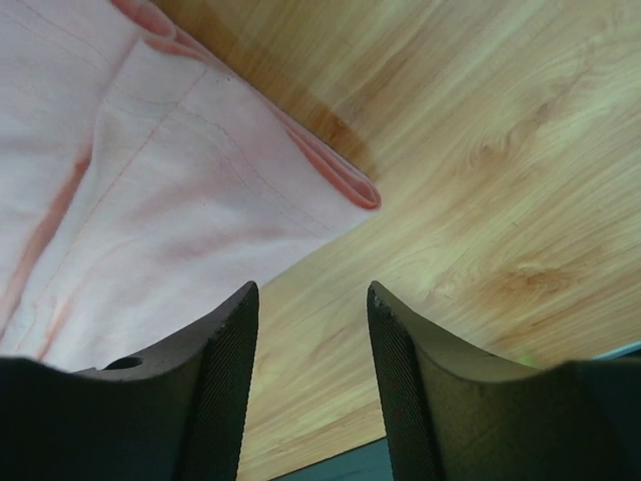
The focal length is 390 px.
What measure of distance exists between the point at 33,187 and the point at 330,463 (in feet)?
1.44

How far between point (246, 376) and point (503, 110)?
0.413 feet

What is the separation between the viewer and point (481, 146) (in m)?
0.15

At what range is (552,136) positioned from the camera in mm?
143

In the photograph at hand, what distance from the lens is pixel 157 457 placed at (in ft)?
0.20

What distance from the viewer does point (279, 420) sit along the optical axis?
354 mm

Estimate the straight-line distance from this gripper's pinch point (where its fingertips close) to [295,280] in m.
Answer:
0.06

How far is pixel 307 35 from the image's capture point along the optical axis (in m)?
0.12

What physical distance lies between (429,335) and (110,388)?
70mm

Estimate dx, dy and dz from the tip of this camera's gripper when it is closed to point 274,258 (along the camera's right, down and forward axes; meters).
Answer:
(-0.016, -0.013, 0.008)

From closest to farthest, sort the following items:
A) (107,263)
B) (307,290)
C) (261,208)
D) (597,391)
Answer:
(597,391) < (261,208) < (107,263) < (307,290)

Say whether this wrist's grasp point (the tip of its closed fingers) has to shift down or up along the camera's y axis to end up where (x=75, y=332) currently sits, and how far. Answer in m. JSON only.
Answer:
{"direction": "down", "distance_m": 0.030}

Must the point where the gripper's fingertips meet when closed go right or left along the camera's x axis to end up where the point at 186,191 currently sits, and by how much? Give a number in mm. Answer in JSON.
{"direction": "left", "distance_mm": 45}

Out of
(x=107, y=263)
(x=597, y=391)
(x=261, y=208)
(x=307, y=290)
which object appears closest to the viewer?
(x=597, y=391)

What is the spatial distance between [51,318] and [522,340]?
280 mm

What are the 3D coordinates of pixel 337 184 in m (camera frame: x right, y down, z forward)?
(0.007, -0.018, 0.132)

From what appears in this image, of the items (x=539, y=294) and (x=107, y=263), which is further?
(x=539, y=294)

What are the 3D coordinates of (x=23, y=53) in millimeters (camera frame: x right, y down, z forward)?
(-88, -56, 116)

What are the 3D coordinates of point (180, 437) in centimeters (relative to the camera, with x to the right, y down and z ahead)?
(-2.3, 3.4, 6.5)

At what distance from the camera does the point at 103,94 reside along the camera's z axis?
114 millimetres

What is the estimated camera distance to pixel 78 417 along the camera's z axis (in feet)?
0.14

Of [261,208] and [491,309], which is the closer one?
[261,208]

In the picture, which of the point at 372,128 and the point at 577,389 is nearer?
the point at 577,389

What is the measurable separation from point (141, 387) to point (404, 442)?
6.6 centimetres

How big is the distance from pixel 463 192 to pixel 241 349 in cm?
11.0

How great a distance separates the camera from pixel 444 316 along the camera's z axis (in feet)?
0.76

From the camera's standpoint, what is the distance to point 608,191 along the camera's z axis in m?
0.16
